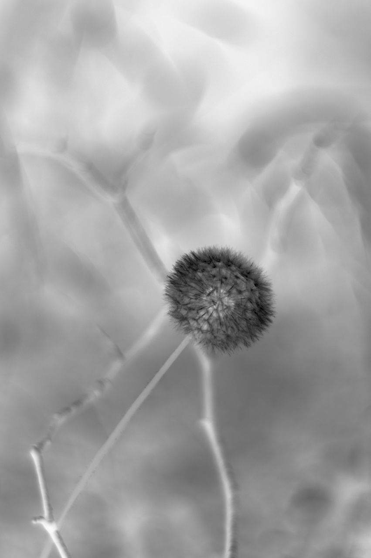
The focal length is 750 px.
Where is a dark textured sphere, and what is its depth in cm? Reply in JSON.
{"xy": [219, 298], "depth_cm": 17.4}
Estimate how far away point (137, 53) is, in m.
0.187
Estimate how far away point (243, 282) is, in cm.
17.6
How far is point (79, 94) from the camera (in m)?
0.190
